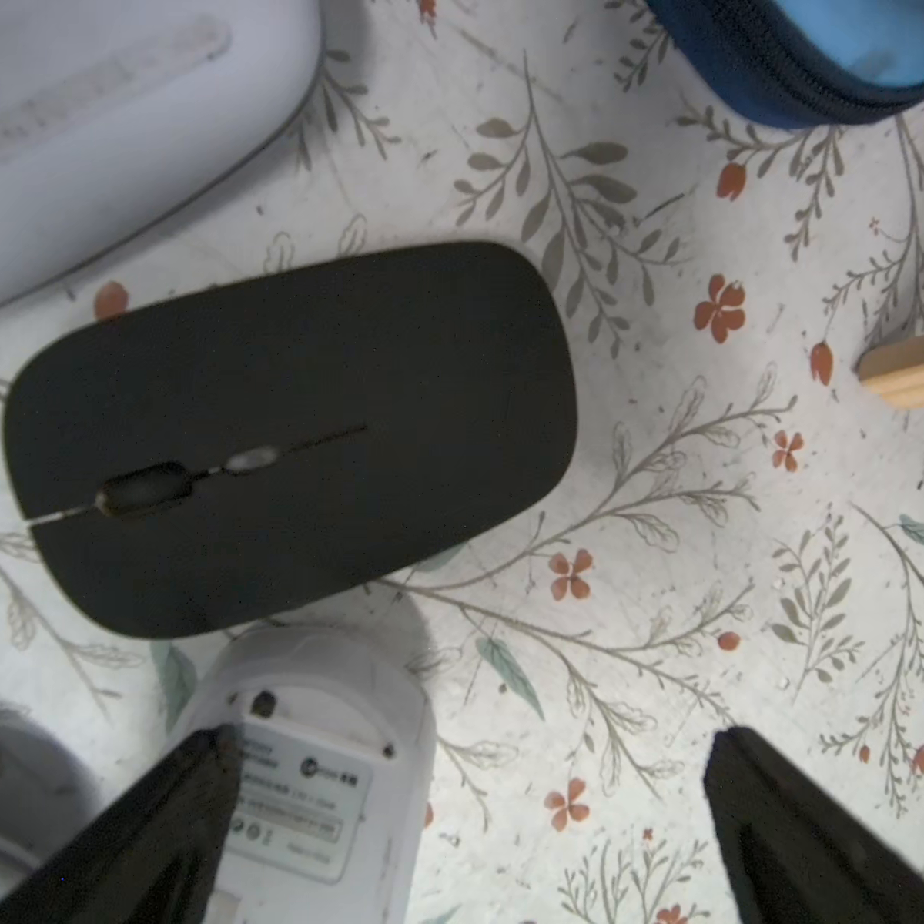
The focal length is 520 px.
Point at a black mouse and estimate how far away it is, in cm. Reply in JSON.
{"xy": [268, 437], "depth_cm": 9.2}
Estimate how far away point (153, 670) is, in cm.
11.2
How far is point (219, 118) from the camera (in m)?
0.085
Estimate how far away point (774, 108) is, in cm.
11.9
